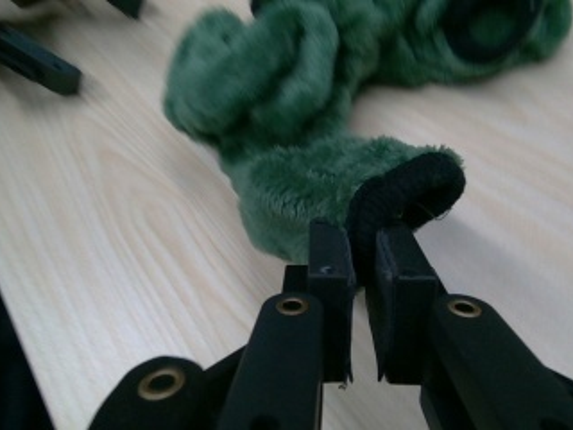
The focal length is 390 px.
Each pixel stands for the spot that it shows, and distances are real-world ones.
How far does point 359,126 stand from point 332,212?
10.7 cm

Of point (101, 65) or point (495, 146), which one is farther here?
point (101, 65)

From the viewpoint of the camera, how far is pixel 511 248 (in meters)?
0.153

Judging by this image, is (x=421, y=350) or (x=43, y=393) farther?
(x=43, y=393)

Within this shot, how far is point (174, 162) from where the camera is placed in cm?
20.8

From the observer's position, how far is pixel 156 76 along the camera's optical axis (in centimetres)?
25.0

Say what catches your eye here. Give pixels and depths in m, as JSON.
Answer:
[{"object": "green garment", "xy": [296, 115], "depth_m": 0.161}]

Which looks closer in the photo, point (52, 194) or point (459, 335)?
point (459, 335)

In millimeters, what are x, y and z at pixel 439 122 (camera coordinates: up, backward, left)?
(47, -194, -79)

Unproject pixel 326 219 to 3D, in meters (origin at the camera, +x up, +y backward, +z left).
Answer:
(-0.001, -0.105, -0.011)

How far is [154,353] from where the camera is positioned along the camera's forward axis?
6.10 inches

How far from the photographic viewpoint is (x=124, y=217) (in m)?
0.193

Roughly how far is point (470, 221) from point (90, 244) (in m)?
0.172

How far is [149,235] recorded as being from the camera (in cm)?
18.5

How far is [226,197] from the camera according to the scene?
190 mm

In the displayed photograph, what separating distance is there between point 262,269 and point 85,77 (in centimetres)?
19.0

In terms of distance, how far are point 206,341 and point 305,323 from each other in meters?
0.099

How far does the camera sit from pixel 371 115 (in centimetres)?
20.3
